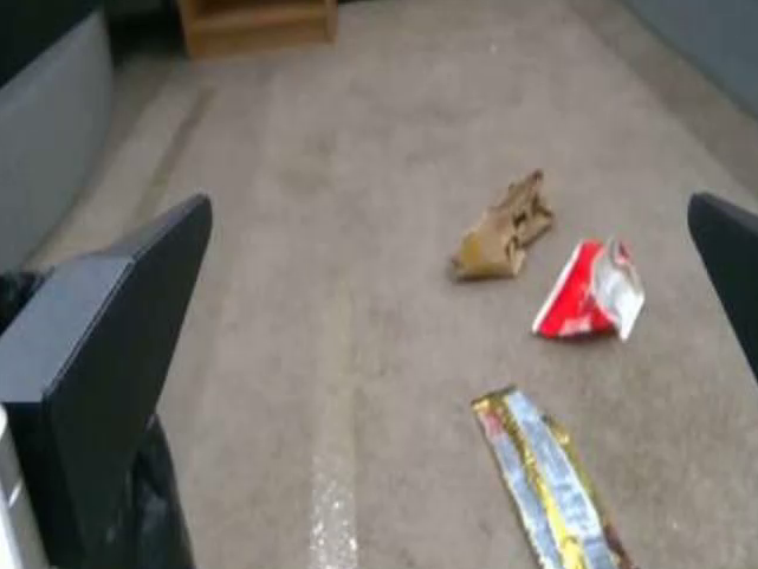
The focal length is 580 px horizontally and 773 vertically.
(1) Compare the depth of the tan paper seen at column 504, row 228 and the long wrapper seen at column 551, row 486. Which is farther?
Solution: the tan paper
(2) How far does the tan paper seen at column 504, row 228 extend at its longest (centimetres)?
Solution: 16.1 cm
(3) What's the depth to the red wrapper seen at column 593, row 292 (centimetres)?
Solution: 66.6 cm
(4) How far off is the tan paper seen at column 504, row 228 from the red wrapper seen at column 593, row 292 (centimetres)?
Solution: 14.9 cm
